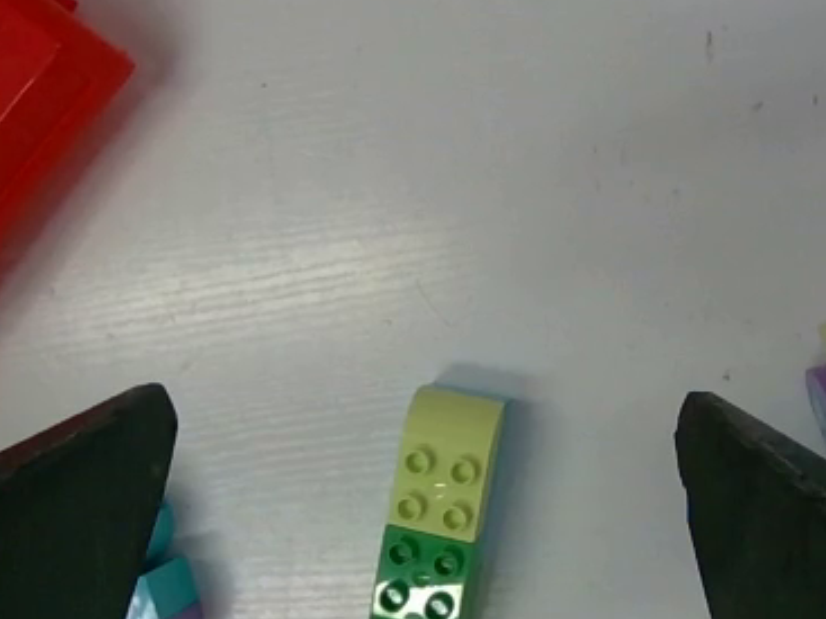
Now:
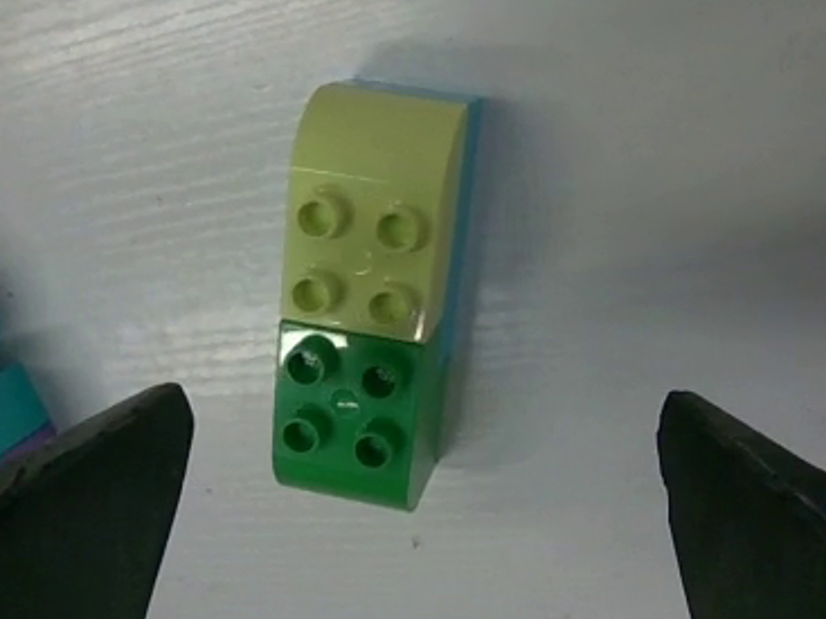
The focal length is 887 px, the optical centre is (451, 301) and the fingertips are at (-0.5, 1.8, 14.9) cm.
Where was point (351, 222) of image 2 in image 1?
[435, 465]
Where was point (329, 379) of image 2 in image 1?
[413, 563]
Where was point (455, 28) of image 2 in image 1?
[497, 356]
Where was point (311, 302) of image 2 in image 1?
[407, 513]
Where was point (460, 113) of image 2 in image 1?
[501, 405]
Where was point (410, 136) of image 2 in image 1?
[473, 416]
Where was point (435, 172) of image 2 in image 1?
[486, 437]
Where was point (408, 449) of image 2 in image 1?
[458, 613]
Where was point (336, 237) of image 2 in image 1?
[426, 474]
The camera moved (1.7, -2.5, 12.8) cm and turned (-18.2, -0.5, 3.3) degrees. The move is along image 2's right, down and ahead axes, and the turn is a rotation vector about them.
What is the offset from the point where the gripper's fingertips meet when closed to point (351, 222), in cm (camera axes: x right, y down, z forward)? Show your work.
In image 1: (435, 465)
Lens distortion: small
With the camera's turn undone = (435, 465) rotated by (18.2, 0.5, -3.3) degrees = (444, 181)
Shift in x = 444 - 351 = 93 px
Pixels from centre = 444 - 451 = -7 px
Depth = (focal length * move right - pixels from centre * move ahead) / shift = (887 * 1.7 - (-7) * 12.8) / 93 = (1507.9 - (-89.6)) / 93 = 1597.5 / 93 = 17.2 cm
Right of the camera = (x - centre x) * depth / focal length = (351 - 451) * 17.2 / 887 = -1.9 cm
Down from the camera = (y - centre y) * depth / focal length = (222 - 301) * 17.2 / 887 = -1.5 cm
From the fingertips = (right, down, depth) - fingertips = (-1.9, -1.5, 17.2) - (-0.5, 1.8, 14.9) = (-1.4, -3.3, 2.3) cm
Would closing now pinch that exact spot? no
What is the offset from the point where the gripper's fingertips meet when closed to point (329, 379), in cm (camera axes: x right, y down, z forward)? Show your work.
In image 1: (413, 563)
Lens distortion: small
With the camera's turn undone = (413, 563) rotated by (18.2, 0.5, -3.3) degrees = (429, 276)
Shift in y = 276 - 379 = -103 px
Pixels from centre = 276 - 301 = -25 px
Depth = (focal length * move down - pixels from centre * move ahead) / shift = (887 * (-2.5) - (-25) * 12.8) / (-103) = (-2217.5 - (-320)) / (-103) = -1897.5 / (-103) = 18.4 cm
Right of the camera = (x - centre x) * depth / focal length = (329 - 451) * 18.4 / 887 = -2.5 cm
Down from the camera = (y - centre y) * depth / focal length = (379 - 301) * 18.4 / 887 = 1.6 cm
From the fingertips = (right, down, depth) - fingertips = (-2.5, 1.6, 18.4) - (-0.5, 1.8, 14.9) = (-2.0, -0.2, 3.5) cm
Would closing now pinch that exact spot? no
